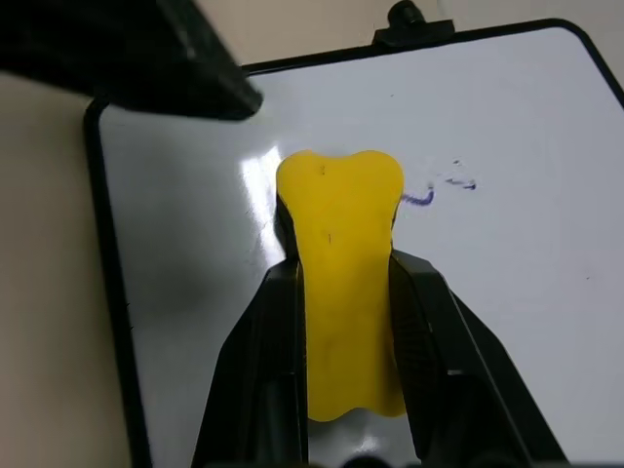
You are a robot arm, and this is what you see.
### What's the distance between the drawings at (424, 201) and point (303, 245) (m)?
0.053 m.

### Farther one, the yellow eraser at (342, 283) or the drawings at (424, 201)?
The drawings.

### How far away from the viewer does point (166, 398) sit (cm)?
9.8 cm.

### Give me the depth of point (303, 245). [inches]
3.8 in.

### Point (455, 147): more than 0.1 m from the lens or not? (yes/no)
Yes.

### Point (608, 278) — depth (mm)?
131 mm.

